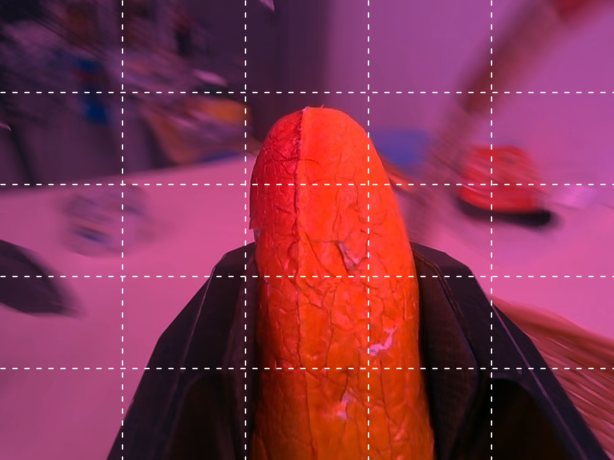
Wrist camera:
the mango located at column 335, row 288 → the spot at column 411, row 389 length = 0.021 meters
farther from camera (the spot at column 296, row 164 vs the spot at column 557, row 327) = the spot at column 557, row 327
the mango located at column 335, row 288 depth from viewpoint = 0.065 meters
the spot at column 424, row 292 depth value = 0.074 meters
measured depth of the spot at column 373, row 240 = 0.071 meters
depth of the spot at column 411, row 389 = 0.063 meters
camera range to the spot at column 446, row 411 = 0.061 meters
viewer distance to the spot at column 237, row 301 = 0.065 meters
